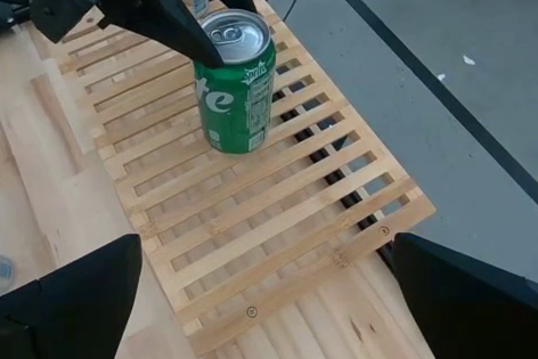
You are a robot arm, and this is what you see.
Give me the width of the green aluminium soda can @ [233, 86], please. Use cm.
~5.7 centimetres.
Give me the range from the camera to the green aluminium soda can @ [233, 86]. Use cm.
~26.9 centimetres.
